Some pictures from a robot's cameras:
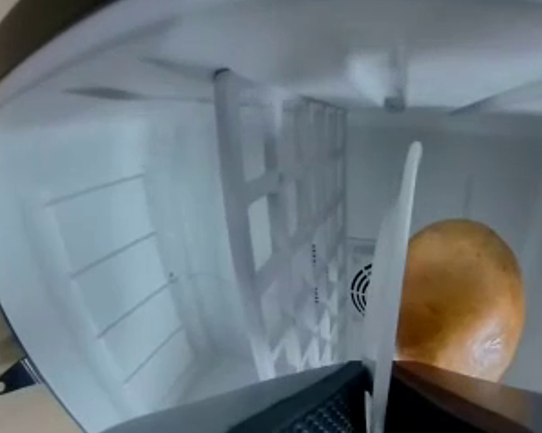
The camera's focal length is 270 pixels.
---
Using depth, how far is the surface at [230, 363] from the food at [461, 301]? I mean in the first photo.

36.0 centimeters

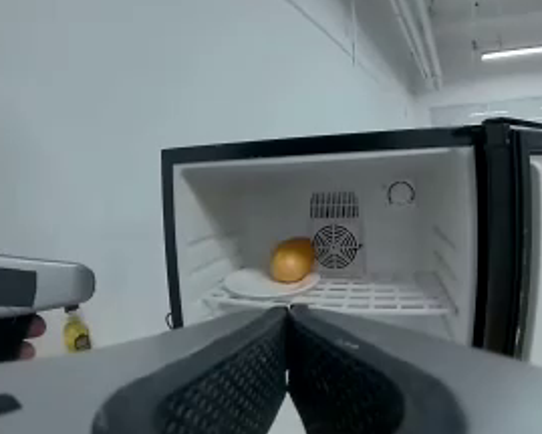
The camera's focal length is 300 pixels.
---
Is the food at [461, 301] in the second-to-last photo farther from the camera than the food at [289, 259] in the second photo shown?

no

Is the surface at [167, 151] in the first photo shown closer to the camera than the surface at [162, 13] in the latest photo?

yes

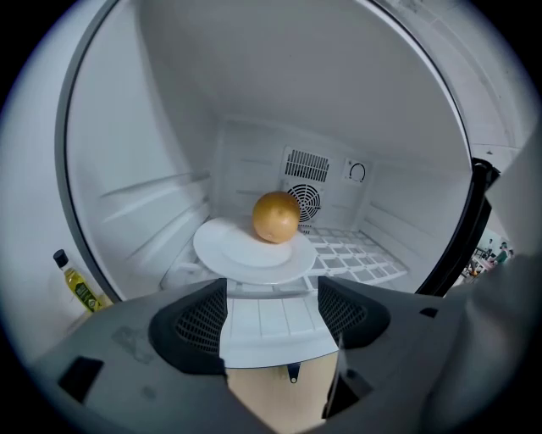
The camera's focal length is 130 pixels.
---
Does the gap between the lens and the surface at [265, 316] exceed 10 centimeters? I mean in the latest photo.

yes

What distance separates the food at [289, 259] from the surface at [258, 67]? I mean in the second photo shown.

92.4 centimeters

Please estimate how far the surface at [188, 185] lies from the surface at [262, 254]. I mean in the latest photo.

11.6 centimeters

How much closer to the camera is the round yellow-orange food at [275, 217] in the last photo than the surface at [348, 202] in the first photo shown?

7.6 centimeters

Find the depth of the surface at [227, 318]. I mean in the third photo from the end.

34.6 centimeters

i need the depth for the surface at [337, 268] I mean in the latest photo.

14.9 centimeters

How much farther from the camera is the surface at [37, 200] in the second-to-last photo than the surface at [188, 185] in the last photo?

43.0 centimeters

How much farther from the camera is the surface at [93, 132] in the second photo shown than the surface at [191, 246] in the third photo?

50.0 centimeters

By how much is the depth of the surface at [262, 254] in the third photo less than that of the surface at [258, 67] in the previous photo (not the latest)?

96.7 centimeters

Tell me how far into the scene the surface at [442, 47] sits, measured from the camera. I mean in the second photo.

359.7 centimeters

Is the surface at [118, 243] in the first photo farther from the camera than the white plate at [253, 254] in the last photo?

yes

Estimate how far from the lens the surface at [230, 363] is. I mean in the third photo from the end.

37.2 centimeters

